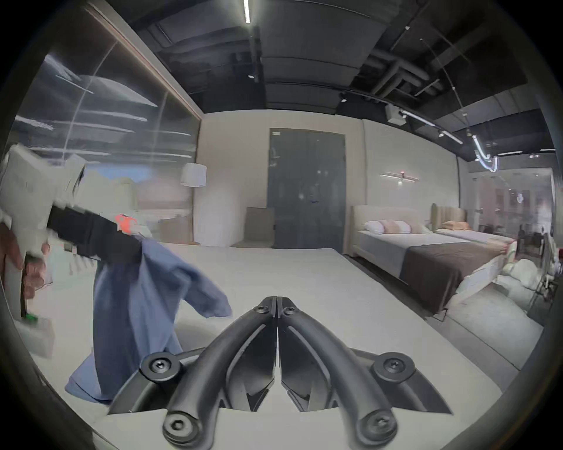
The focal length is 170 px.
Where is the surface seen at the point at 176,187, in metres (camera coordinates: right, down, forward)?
(-1.625, -0.590, 2.211)

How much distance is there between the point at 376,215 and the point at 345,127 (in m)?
1.83

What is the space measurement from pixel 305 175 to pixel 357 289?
2499mm

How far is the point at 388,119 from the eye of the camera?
2.75 metres

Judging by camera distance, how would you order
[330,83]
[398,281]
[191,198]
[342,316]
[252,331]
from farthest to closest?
1. [191,198]
2. [330,83]
3. [398,281]
4. [342,316]
5. [252,331]

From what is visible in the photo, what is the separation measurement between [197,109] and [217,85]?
90.0 cm

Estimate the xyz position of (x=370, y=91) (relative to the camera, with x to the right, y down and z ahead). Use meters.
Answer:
(1.883, -2.841, 2.432)

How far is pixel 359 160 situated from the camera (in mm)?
2848

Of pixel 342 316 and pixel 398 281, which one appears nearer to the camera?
pixel 342 316

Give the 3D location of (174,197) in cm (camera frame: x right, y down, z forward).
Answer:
(-162.7, -42.9, 218.6)

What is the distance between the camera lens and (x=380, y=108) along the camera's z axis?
2.75 metres

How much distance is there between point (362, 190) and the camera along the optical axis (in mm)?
2906

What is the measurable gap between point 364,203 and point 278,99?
8.193 feet

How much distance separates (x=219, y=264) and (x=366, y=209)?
105.93 inches

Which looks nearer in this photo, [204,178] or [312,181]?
[204,178]

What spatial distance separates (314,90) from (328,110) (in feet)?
2.13

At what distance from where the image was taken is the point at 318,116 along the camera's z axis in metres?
2.73

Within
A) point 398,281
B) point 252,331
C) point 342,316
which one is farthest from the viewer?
point 398,281

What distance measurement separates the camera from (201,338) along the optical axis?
0.33m

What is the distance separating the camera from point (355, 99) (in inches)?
106.46

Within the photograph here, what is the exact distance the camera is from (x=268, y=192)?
2843 mm

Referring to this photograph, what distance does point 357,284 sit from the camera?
68.1 centimetres

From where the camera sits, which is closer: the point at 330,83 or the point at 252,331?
the point at 252,331
